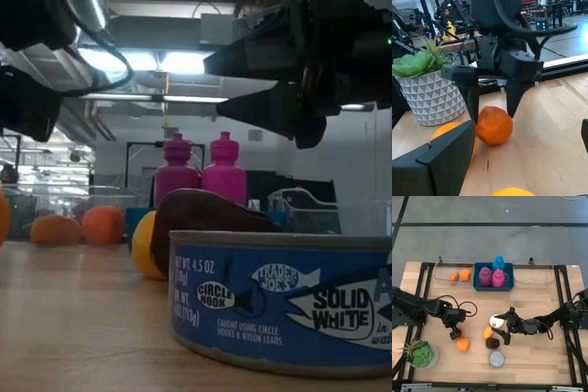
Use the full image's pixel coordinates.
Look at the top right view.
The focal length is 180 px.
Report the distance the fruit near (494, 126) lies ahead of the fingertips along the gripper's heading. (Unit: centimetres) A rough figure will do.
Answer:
17 centimetres.
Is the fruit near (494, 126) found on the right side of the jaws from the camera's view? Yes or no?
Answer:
No.
